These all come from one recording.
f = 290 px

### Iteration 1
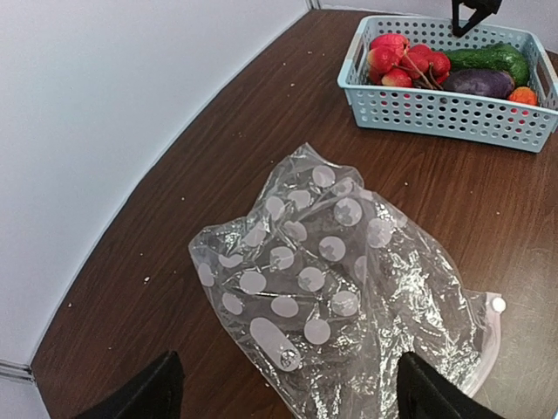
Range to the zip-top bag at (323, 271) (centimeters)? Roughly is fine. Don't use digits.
twenty-eight centimetres

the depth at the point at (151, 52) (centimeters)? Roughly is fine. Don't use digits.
forty-four centimetres

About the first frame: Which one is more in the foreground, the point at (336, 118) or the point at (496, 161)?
the point at (496, 161)


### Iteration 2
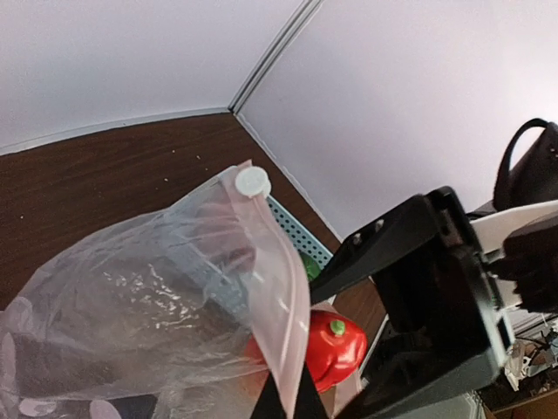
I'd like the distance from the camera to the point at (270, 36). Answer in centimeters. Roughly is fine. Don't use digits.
sixty-six centimetres


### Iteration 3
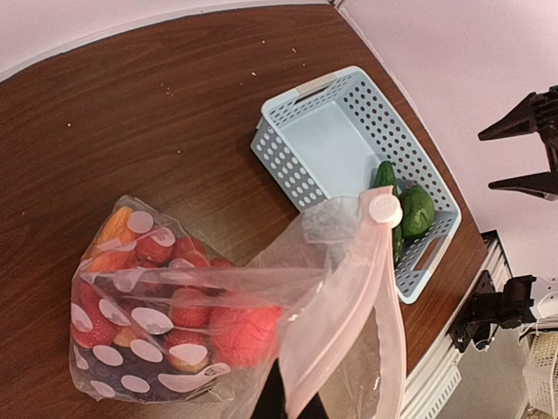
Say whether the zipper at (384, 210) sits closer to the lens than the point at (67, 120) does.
yes

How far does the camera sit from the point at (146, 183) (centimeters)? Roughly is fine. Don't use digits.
thirty-two centimetres


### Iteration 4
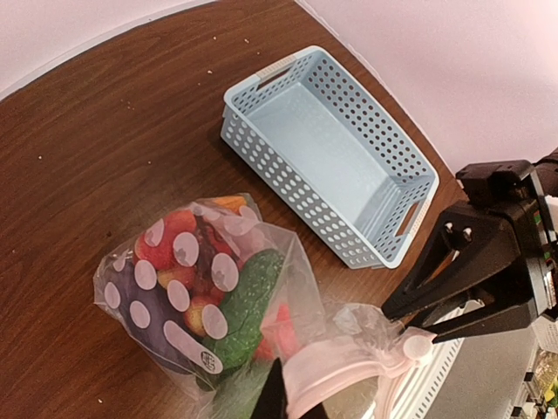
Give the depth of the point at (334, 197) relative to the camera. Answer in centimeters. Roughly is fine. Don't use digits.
forty-four centimetres

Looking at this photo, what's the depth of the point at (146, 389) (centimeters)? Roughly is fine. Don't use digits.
twenty-seven centimetres

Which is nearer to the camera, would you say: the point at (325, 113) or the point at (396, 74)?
the point at (325, 113)

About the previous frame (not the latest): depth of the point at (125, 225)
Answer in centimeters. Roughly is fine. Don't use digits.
twenty-five centimetres

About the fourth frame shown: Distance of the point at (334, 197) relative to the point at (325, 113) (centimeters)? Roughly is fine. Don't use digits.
fifteen centimetres

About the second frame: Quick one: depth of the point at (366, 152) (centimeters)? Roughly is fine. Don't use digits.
seventy centimetres

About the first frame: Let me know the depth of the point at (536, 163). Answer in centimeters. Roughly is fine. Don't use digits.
twenty-eight centimetres

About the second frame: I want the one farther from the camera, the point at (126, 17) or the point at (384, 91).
the point at (384, 91)

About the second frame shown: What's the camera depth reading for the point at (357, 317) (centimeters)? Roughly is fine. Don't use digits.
sixty-three centimetres

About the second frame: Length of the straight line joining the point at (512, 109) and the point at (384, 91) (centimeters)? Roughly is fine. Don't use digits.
thirty-one centimetres

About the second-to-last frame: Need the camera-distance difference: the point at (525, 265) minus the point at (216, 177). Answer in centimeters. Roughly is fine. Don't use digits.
twenty-one centimetres

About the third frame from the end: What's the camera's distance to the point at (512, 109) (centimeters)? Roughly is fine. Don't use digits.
forty-eight centimetres

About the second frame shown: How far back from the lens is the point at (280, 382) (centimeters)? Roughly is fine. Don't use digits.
seven centimetres

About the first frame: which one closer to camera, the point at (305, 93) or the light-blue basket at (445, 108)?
the light-blue basket at (445, 108)

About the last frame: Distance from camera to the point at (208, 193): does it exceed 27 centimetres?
yes

